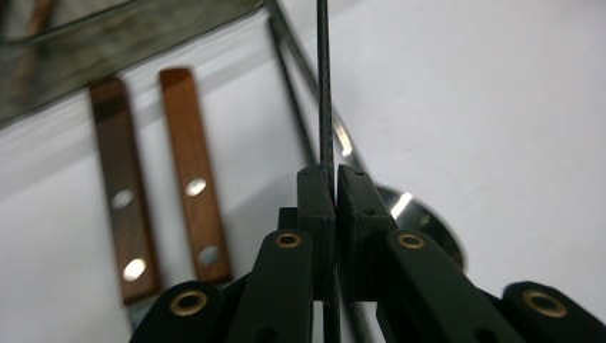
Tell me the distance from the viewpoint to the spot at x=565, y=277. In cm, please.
13.1 cm.

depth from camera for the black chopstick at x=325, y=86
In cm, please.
11.9 cm.

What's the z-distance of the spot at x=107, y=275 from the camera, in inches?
4.5 in.

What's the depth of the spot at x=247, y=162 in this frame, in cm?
13.9 cm.

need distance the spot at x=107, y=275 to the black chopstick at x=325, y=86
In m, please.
0.108 m.

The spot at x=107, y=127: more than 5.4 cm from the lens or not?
Yes.

